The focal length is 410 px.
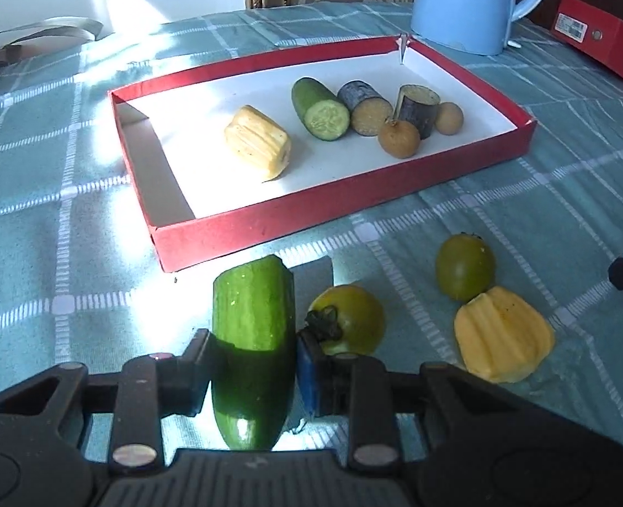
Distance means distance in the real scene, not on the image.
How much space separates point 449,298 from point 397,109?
166mm

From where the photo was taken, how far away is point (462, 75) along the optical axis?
355mm

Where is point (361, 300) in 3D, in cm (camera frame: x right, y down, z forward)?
(2.0, 1.9, 16.3)

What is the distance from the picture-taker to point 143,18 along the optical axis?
0.62m

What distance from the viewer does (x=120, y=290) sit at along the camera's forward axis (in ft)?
0.67

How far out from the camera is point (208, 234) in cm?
20.5

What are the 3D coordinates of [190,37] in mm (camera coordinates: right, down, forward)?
(-150, -280, 465)

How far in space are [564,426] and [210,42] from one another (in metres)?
0.52

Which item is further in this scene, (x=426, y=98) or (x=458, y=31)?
(x=458, y=31)

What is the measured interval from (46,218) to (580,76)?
73.2 centimetres

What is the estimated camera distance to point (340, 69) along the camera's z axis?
1.251 ft

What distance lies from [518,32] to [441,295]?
685 millimetres

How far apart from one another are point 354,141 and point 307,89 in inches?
2.12

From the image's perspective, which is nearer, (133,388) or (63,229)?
(133,388)

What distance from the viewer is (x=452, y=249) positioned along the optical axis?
20.8 centimetres

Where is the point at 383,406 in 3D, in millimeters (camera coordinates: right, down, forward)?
(16, 32, 81)

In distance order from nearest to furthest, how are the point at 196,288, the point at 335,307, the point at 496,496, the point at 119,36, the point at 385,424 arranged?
1. the point at 496,496
2. the point at 385,424
3. the point at 335,307
4. the point at 196,288
5. the point at 119,36

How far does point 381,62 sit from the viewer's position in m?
0.40

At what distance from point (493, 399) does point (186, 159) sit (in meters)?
0.26

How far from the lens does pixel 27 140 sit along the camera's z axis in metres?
0.30

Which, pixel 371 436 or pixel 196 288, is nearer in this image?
pixel 371 436

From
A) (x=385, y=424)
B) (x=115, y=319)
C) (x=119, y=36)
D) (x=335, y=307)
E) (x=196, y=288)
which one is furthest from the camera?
(x=119, y=36)

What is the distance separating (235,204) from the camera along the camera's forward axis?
0.25 metres
